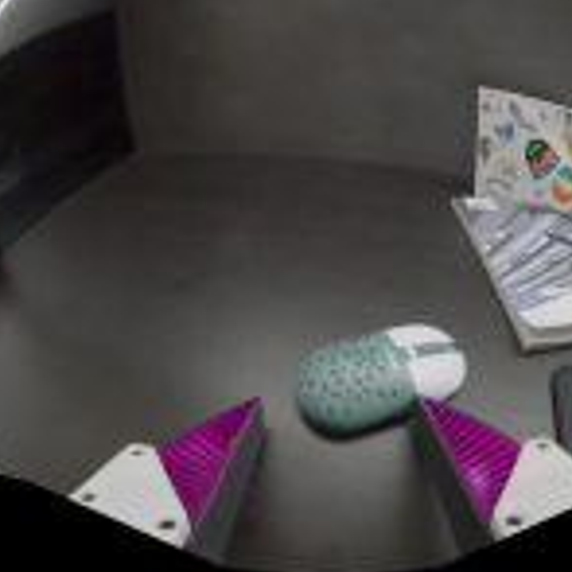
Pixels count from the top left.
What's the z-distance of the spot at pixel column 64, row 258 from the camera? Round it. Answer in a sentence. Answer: The z-distance from the camera to the spot at pixel column 64, row 258 is 38 centimetres.
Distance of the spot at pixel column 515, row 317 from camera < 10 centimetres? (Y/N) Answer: N.
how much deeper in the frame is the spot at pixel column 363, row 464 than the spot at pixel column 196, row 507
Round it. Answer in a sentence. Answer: In this image, the spot at pixel column 363, row 464 is behind the spot at pixel column 196, row 507 by roughly 9 centimetres.
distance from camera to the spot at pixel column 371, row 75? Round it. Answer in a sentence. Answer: The camera is separated from the spot at pixel column 371, row 75 by 41 centimetres.
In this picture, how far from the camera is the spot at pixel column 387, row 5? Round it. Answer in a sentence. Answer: The picture puts the spot at pixel column 387, row 5 at a depth of 33 centimetres.
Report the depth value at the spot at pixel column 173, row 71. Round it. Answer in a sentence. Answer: The depth at the spot at pixel column 173, row 71 is 53 centimetres.
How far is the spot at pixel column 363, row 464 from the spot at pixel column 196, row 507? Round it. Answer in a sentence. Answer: The distance of the spot at pixel column 363, row 464 from the spot at pixel column 196, row 507 is about 12 centimetres.
